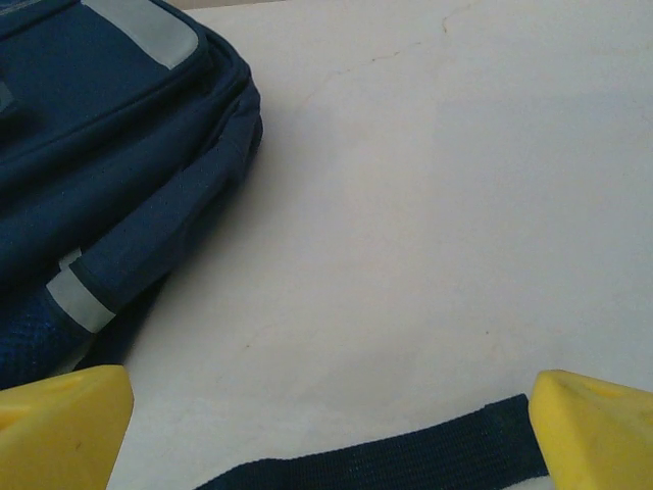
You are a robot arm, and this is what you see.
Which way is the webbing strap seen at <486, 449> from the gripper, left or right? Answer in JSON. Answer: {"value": "right"}
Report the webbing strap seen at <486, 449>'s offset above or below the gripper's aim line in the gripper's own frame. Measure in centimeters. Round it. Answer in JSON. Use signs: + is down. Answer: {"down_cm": 5}
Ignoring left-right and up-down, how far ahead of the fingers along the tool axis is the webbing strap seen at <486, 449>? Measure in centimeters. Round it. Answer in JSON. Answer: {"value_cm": 2}
